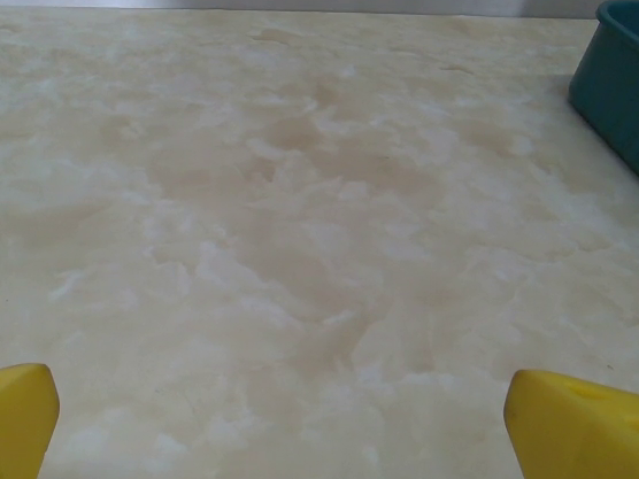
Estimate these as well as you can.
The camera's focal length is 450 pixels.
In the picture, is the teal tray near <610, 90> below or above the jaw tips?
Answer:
Above.
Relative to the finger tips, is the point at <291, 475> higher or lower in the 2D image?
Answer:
Lower.
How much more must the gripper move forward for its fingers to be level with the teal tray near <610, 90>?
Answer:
24 centimetres.
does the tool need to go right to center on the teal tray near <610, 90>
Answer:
Yes.
